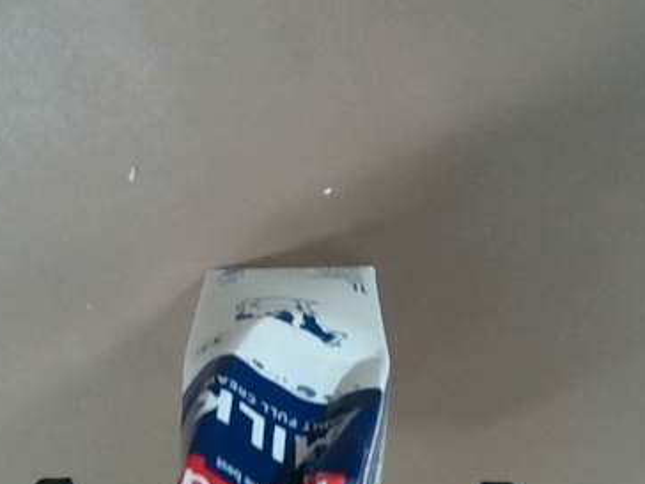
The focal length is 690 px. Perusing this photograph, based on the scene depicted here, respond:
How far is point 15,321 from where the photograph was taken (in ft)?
1.018

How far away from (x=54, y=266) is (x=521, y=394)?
229 millimetres

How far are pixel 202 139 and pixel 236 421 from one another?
14.7 centimetres

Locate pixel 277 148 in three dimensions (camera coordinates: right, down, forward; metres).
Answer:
(-0.019, -0.039, 0.292)

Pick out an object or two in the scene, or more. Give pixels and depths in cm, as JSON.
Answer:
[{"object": "milk", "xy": [280, 417], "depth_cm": 18.9}]

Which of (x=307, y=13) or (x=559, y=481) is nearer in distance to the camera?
(x=307, y=13)

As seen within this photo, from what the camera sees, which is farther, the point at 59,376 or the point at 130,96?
the point at 59,376

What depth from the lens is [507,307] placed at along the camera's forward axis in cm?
32.1

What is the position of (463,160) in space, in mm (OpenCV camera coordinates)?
(61, -35, 298)

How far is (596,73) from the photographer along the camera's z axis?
0.290 meters

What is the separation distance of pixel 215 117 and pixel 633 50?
0.176 metres

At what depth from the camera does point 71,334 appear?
0.314 metres

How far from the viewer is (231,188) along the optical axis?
0.974 feet

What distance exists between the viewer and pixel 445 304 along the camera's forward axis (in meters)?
0.318

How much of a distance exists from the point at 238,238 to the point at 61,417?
0.126 metres

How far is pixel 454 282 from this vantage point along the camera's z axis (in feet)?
1.035

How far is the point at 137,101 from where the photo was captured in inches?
11.16

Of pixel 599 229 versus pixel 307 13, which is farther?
pixel 599 229
